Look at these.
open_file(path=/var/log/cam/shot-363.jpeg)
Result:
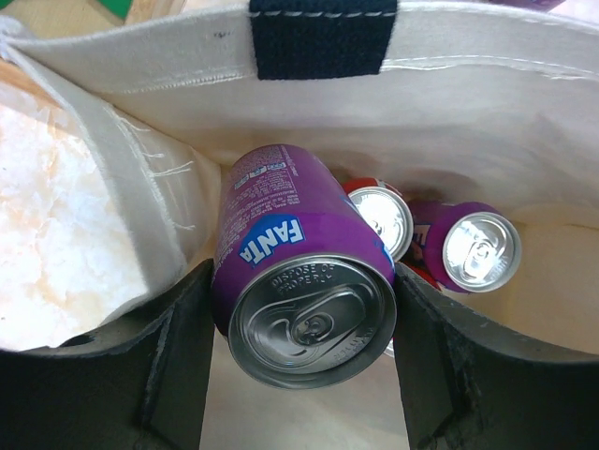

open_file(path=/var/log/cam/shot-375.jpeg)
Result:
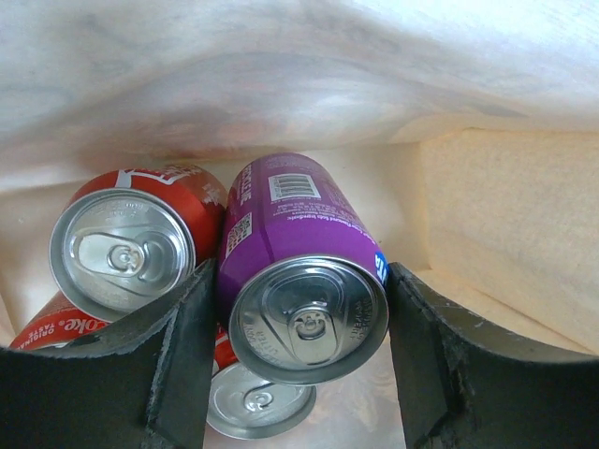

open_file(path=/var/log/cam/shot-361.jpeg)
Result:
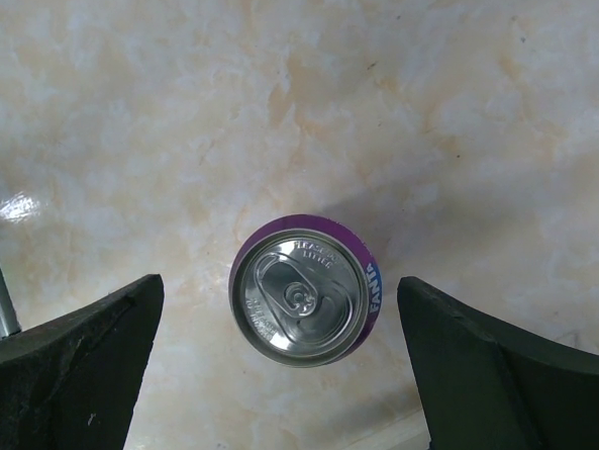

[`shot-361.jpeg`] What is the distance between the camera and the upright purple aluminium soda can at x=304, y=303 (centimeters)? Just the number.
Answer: 15.1
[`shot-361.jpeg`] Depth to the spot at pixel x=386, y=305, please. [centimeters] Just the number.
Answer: 26.0
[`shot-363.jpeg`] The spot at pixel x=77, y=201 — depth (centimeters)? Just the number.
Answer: 32.9
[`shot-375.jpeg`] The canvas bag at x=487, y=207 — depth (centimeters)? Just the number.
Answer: 19.3
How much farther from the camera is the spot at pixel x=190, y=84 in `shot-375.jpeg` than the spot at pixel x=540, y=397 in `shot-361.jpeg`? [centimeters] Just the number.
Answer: 4.5
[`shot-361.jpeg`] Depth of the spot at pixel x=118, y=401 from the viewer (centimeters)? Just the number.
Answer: 10.8
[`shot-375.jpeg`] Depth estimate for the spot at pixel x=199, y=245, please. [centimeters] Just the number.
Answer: 14.6
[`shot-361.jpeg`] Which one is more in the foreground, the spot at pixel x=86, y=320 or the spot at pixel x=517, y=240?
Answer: spot at pixel x=86, y=320
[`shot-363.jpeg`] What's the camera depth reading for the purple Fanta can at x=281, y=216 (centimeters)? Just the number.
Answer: 11.2
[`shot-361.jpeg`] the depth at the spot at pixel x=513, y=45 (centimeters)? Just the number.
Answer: 24.4
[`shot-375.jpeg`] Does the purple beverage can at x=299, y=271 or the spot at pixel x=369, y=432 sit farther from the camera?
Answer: spot at pixel x=369, y=432
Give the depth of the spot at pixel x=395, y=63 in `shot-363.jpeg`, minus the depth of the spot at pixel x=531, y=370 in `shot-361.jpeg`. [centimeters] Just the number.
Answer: 4.4
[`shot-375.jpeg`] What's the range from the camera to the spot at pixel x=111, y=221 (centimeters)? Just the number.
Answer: 13.4
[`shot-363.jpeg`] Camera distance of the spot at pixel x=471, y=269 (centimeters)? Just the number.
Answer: 24.0
